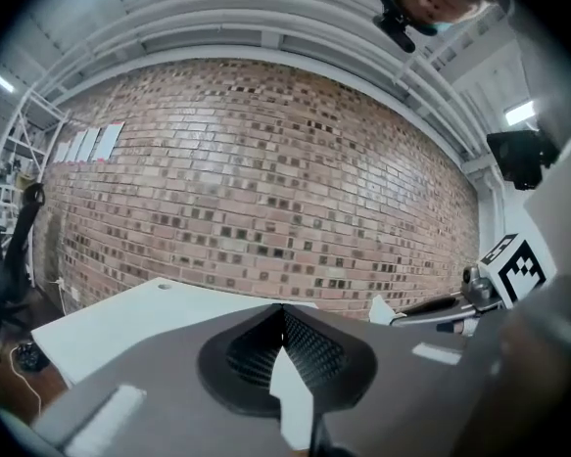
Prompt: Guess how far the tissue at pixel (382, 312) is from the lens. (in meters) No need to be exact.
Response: 0.16 meters

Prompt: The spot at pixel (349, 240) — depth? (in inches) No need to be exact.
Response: 31 inches

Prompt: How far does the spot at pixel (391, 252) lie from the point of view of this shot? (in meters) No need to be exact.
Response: 0.84 meters

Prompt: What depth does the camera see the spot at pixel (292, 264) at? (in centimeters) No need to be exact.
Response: 71 centimeters

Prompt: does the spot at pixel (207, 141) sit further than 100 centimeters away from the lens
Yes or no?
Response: No

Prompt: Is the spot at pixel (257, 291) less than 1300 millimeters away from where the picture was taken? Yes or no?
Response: Yes

